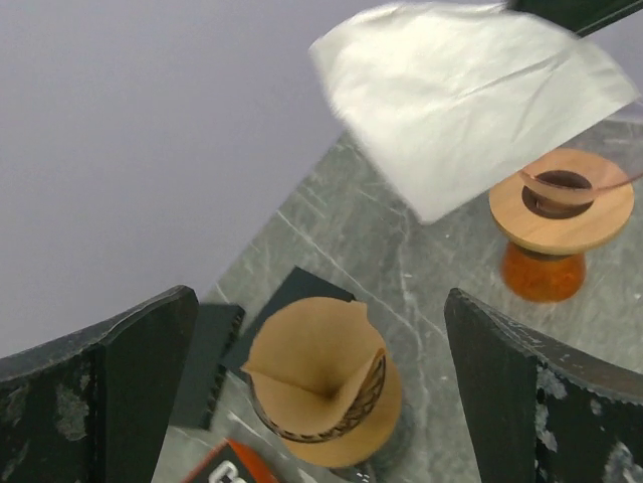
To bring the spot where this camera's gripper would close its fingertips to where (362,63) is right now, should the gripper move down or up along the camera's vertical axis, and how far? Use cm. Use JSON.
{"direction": "up", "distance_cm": 9.8}

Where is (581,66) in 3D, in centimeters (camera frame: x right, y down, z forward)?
(10.9, -7.4, 17.8)

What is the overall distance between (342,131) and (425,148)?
0.60 m

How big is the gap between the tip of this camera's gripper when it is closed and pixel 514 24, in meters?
0.14

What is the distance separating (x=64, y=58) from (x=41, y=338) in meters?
0.30

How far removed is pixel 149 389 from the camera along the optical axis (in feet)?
0.37

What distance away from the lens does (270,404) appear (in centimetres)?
31.4

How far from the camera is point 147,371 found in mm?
112

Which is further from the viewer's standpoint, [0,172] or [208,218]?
[208,218]

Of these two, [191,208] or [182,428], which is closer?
[182,428]

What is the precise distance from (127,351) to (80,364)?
0.02 metres

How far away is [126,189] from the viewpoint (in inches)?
20.25

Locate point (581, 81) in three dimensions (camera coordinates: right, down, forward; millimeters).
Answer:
(111, -68, 180)

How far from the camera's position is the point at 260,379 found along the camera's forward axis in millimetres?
328

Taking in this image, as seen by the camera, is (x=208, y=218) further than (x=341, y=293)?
Yes

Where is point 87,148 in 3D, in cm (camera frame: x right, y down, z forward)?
(-24.9, -9.9, 46.9)

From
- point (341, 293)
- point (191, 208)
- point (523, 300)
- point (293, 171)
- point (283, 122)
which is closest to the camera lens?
point (523, 300)

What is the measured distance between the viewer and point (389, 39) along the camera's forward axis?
0.620 feet

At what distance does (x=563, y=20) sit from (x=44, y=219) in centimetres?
48.7

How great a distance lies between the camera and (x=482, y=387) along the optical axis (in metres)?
0.11

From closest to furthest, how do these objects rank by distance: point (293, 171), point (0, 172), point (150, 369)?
1. point (150, 369)
2. point (0, 172)
3. point (293, 171)

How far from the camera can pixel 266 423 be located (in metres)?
0.31

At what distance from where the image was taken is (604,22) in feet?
0.56

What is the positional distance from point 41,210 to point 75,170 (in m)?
0.05

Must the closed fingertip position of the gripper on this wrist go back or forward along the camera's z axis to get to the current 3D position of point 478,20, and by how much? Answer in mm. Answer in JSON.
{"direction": "forward", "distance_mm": 31}

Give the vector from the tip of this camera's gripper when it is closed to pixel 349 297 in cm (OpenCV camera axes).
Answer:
(3.5, 5.0, 38.7)

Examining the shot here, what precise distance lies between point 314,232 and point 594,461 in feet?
1.95
